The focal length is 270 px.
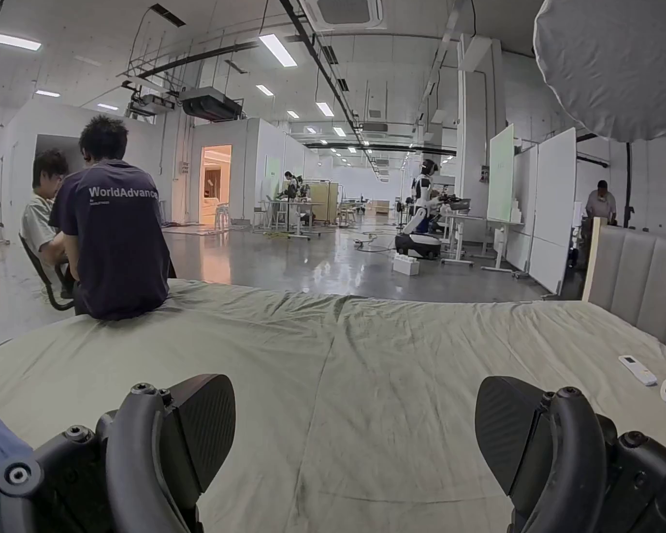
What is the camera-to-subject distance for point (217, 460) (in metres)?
0.084

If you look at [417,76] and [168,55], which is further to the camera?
[417,76]

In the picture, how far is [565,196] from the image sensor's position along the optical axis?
2.044 metres

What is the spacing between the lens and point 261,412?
1.380 feet

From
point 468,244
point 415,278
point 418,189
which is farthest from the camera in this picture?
point 468,244

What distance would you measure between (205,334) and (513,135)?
419.3 cm

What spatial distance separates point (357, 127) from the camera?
701.0 centimetres

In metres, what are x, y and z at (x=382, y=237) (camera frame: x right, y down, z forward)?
(1.037, -0.613, 5.692)

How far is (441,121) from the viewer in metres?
6.182

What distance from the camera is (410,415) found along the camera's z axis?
418 millimetres

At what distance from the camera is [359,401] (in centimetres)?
46.2

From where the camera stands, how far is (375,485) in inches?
11.21

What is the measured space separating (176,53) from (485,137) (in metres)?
7.391

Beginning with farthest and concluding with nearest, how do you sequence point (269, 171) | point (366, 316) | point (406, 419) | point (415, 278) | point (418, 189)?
1. point (269, 171)
2. point (418, 189)
3. point (415, 278)
4. point (366, 316)
5. point (406, 419)

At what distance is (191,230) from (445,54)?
7213mm

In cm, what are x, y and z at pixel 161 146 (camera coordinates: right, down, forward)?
(-474.1, -314.8, 614.1)

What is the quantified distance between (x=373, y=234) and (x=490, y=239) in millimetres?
2498

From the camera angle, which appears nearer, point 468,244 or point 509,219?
point 509,219

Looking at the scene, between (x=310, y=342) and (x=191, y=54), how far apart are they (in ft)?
23.377

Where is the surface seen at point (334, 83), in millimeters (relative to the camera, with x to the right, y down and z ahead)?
(-43, -4831, 6244)

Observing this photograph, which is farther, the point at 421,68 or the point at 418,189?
the point at 421,68

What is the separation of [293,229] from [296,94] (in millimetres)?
3937

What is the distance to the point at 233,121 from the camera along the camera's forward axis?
6405 mm
